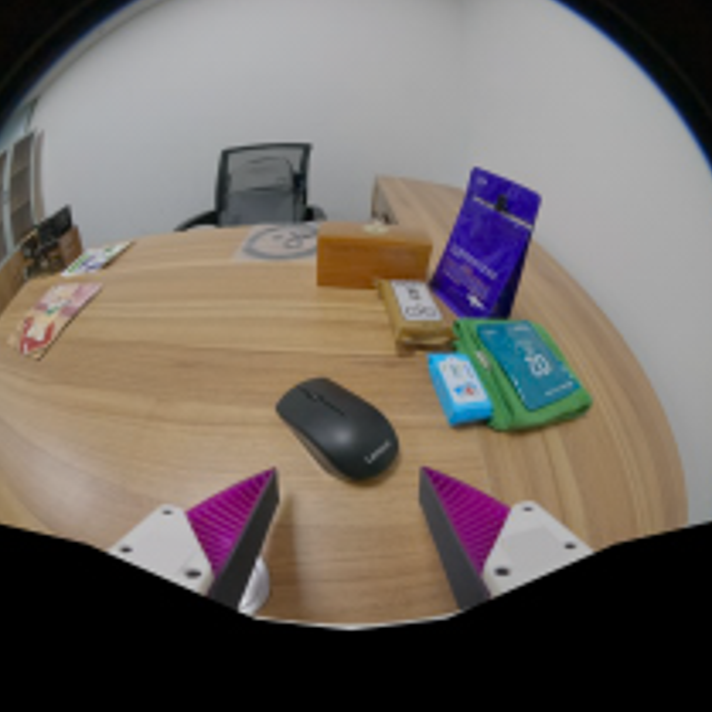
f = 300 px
1. How far does point (359, 342) lie from the point of view of this shot? Measure in centimetres.
33
2. How far does the camera sit from point (223, 175)? Measure in centimetres.
104
3. What's the range from the camera to point (424, 206)? Measure in centimetres.
79
4. what is distance of point (304, 233) to the camera
Measure in centimetres.
55
